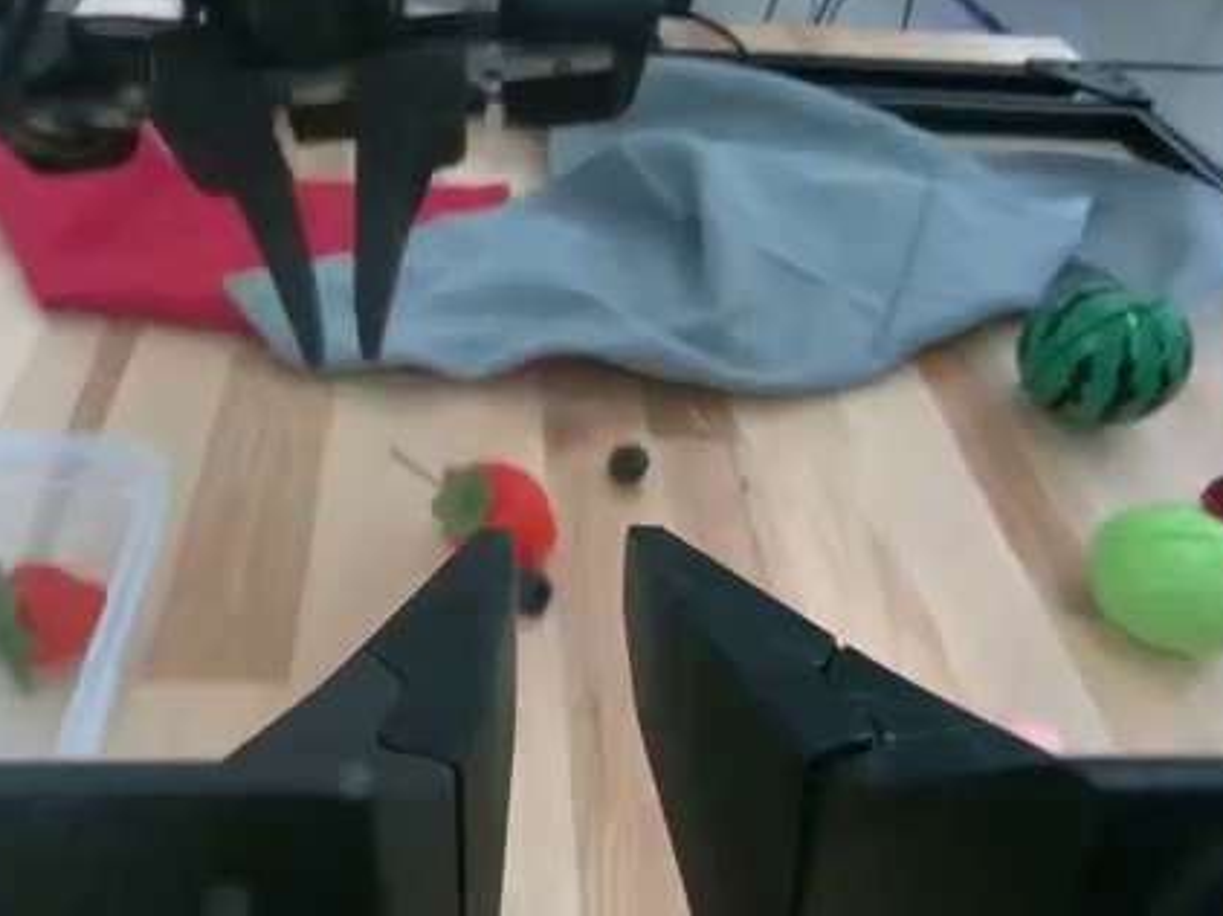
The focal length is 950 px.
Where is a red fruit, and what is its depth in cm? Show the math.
Position in the image: (494, 497)
Edges: (441, 488), (555, 532)
Size in the image = √((555 − 441)² + (532 − 488)²) = 122 px
True size ≈ 4.2 cm
Depth = focal length × true size / size in the image = 950 × 4.2 / 122 = 32.7 cm
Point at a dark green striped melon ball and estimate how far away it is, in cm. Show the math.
Position in the image: (1105, 337)
Edges: (1105, 285), (1105, 424)
Size in the image = 424 − 285 = 139 px
True size ≈ 5.7 cm
Depth = focal length × true size / size in the image = 950 × 5.7 / 139 = 39.0 cm
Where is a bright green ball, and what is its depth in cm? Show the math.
Position in the image: (1178, 572)
Edges: (1178, 505), (1178, 653)
Size in the image = 653 − 505 = 148 px
True size ≈ 4.9 cm
Depth = focal length × true size / size in the image = 950 × 4.9 / 148 = 31.5 cm
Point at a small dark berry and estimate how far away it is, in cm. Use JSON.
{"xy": [630, 462], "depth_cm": 36.7}
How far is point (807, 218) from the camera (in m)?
0.469
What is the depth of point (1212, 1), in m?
3.546
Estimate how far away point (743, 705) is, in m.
0.068
